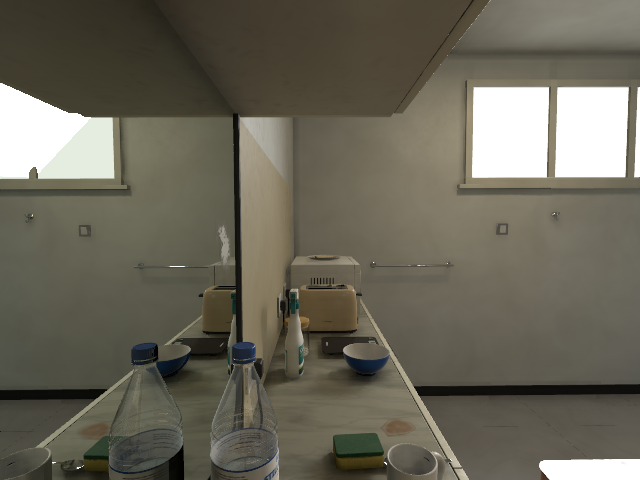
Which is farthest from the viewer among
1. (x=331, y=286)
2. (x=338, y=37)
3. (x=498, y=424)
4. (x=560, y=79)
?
(x=560, y=79)

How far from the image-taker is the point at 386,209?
2.618 metres

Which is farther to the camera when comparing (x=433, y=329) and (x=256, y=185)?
(x=433, y=329)

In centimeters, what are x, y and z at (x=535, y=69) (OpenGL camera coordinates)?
(161.3, 127.6, -258.2)

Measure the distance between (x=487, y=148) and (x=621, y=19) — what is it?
1023 mm

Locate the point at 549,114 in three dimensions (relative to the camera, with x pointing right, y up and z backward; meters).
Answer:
(1.712, 0.936, -2.573)

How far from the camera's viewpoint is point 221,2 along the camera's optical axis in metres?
0.349

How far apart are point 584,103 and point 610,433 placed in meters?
2.291

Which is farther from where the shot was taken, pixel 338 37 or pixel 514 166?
pixel 514 166

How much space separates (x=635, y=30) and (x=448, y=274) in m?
2.006

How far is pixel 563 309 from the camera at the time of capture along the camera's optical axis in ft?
8.754

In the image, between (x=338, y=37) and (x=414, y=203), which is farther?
(x=414, y=203)

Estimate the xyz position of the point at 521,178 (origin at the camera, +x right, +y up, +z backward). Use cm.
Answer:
(150.9, 46.1, -258.3)

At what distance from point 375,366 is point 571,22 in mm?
2523

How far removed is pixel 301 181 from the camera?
2.601m

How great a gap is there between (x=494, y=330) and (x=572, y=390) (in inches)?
30.54

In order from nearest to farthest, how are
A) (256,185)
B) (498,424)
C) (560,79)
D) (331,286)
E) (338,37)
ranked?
(338,37) → (256,185) → (331,286) → (498,424) → (560,79)

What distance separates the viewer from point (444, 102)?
101.81 inches

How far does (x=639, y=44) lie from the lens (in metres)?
2.446

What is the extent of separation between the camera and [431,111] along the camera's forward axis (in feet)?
8.490

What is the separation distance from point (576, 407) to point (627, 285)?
1.019m

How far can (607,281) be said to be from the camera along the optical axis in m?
2.662

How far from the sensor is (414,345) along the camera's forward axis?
2.668 metres
